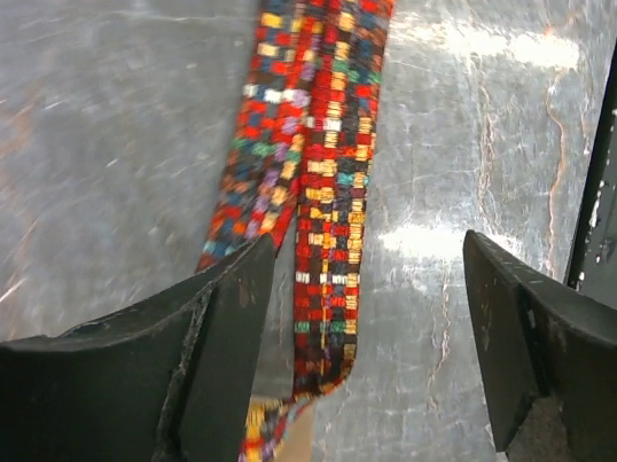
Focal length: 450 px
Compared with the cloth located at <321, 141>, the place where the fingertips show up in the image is lower.
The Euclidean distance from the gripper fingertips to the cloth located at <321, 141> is 9 centimetres.
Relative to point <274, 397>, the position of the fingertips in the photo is higher.
